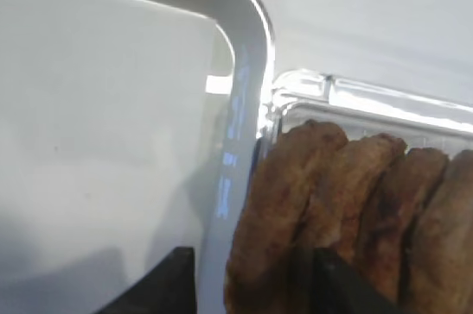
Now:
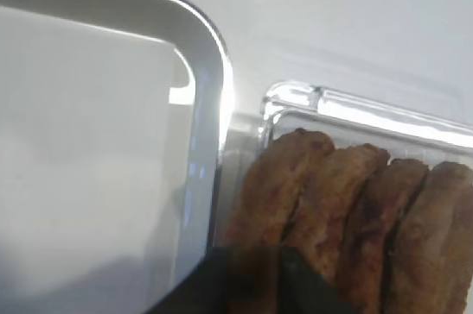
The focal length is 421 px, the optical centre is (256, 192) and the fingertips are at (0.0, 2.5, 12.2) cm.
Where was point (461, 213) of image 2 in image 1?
out of view
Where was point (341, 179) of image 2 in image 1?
[355, 175]
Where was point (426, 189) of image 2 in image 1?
[446, 181]
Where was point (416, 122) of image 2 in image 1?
[436, 110]
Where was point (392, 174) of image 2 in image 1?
[409, 166]
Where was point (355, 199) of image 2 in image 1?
[370, 195]
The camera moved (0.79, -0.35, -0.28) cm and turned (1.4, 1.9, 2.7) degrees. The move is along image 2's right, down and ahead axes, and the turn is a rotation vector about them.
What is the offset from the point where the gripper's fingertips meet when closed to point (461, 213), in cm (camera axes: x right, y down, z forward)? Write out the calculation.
Match in image 1: out of view, so can't triangulate
Depth by eye ≈ 16.7 cm
Right of the camera = (x − centre x) × depth ÷ focal length = (461 − 256) × 16.7 ÷ 421 = 8.1 cm
Down from the camera = (y − centre y) × depth ÷ focal length = (213 − 192) × 16.7 ÷ 421 = 0.8 cm
Offset = (right, down, depth) − fingertips = (8.1, 0.8, 16.7) − (0.0, 2.5, 12.2) = (8.1, -1.7, 4.5) cm
Would closing now pinch that exact spot? no
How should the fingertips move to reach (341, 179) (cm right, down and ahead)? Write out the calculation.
Match in image 1: (355, 175)
Lens distortion: small
With the camera's turn undone = (355, 175) rotated by (-1.4, -1.9, -2.7) degrees = (340, 181)
Shift in y = 181 − 179 = 2 px, too small to triangulate
Depth by eye ≈ 14.3 cm
Right of the camera = (x − centre x) × depth ÷ focal length = (341 − 256) × 14.3 ÷ 421 = 2.9 cm
Down from the camera = (y − centre y) × depth ÷ focal length = (179 − 192) × 14.3 ÷ 421 = -0.4 cm
Offset = (right, down, depth) − fingertips = (2.9, -0.4, 14.3) − (0.0, 2.5, 12.2) = (2.9, -2.9, 2.1) cm
Would closing now pinch that exact spot? no
